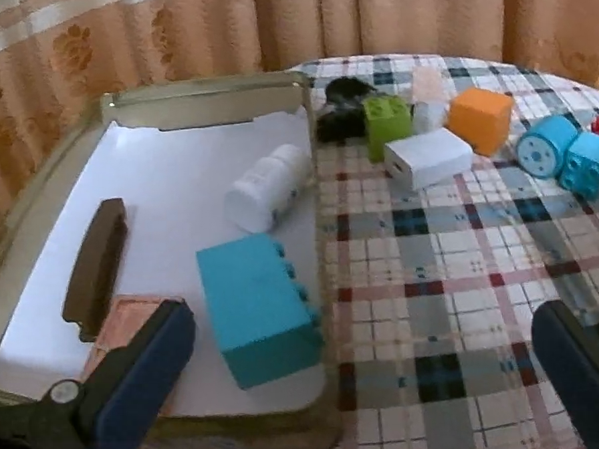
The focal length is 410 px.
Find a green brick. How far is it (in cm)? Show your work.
Position in the image: (387, 125)
Edge pixels: (366, 129), (412, 123)
Size in the image = √((412 − 366)² + (129 − 123)²) = 46 px
Actual size ≈ 3.4 cm
Distance from the camera = focal length × actual size ÷ size in the image = 410 × 3.4 ÷ 46 = 30.3 cm
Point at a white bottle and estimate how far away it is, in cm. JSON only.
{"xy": [266, 186], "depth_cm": 22.6}
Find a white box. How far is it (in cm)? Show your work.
Position in the image: (427, 162)
Edge pixels: (388, 171), (468, 145)
Size in the image = √((468 − 388)² + (171 − 145)²) = 84 px
Actual size ≈ 6.0 cm
Distance from the camera = focal length × actual size ÷ size in the image = 410 × 6.0 ÷ 84 = 29.3 cm
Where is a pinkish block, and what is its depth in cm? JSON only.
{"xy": [126, 319], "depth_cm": 16.5}
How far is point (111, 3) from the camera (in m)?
0.516
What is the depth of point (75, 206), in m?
0.250
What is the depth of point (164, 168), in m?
0.296
